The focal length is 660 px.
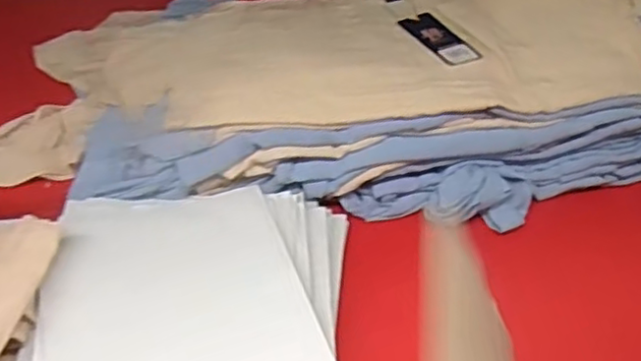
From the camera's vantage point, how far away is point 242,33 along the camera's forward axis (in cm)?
76.2

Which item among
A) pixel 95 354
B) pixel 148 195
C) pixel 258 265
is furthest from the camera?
pixel 148 195

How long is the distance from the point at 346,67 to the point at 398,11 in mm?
155

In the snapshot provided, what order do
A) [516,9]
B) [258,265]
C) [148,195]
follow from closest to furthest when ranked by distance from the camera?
1. [258,265]
2. [148,195]
3. [516,9]

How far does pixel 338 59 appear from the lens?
716mm

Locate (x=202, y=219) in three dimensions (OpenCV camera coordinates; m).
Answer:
(-0.111, 0.037, 0.645)

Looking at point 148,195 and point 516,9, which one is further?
point 516,9

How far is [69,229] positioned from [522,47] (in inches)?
20.22

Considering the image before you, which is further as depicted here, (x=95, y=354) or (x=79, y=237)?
(x=79, y=237)

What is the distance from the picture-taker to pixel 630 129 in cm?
69.6

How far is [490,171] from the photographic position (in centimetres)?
67.6

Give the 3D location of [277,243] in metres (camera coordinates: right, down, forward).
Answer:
(-0.038, 0.058, 0.617)

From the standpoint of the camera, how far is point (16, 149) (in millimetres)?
773

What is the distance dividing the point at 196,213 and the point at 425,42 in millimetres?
319

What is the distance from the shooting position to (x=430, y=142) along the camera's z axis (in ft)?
2.212

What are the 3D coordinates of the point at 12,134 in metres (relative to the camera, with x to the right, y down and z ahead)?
(-0.344, -0.053, 0.784)

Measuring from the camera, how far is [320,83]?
68.6 cm

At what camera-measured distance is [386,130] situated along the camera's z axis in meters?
0.672

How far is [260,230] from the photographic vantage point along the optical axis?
24.80 inches

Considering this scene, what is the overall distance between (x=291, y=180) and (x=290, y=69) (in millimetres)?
118

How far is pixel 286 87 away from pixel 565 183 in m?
0.319

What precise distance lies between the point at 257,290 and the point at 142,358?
104 millimetres

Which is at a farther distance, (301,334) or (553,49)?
(553,49)
